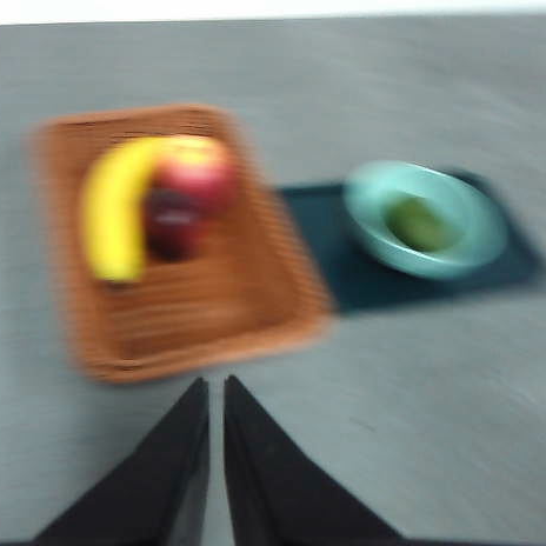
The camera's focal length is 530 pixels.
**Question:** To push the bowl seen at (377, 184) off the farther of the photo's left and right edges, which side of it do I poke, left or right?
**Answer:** right

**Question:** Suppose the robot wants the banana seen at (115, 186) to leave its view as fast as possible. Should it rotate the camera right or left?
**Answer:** right

